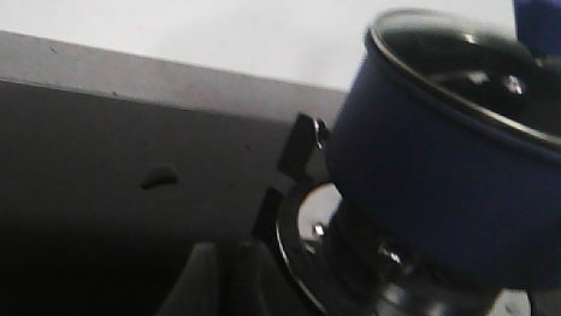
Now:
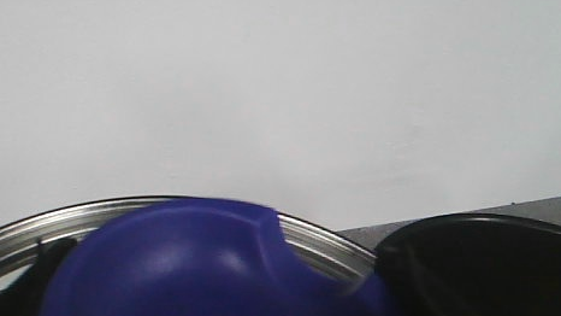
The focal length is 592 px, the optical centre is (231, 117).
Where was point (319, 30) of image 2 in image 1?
out of view
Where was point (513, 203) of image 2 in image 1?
hidden
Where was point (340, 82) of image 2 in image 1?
out of view
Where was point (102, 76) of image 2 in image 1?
out of view
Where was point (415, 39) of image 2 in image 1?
out of view
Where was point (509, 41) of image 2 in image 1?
out of view
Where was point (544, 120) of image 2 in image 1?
hidden
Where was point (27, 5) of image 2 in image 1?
out of view
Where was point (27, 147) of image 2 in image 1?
out of view
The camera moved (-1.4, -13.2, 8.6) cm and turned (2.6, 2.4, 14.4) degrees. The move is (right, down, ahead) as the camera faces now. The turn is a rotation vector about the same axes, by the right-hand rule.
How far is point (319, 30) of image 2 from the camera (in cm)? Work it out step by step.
Same point in image 1: out of view, so can't triangulate
Estimated depth: about 44.0 cm
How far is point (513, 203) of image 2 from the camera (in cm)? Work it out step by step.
Same point in image 1: hidden, so can't triangulate
Estimated depth: about 59.7 cm
